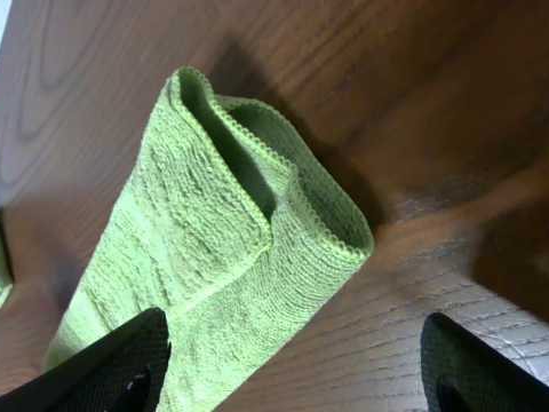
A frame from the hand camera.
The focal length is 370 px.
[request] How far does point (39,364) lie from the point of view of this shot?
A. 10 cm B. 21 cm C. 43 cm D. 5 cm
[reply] C.
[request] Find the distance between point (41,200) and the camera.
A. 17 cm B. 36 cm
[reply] B.
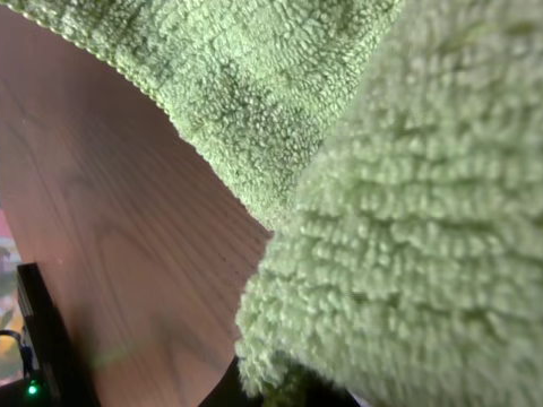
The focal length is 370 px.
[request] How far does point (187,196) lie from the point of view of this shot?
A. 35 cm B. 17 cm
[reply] B.
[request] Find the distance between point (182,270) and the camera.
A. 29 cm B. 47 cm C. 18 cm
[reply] C.
